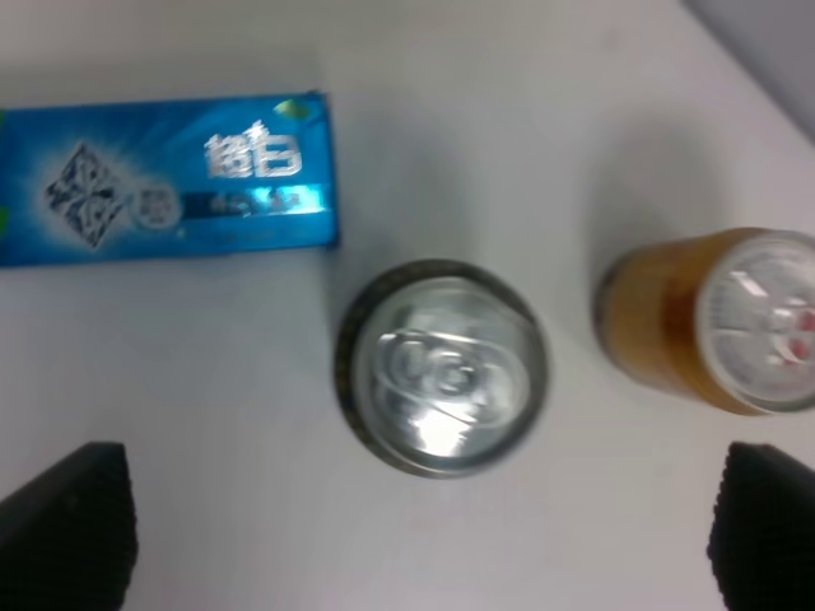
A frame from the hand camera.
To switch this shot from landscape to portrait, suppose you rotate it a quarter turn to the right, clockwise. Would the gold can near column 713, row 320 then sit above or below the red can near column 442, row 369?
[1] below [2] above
[1]
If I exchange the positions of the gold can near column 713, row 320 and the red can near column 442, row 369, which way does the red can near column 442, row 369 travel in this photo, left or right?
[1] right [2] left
[1]
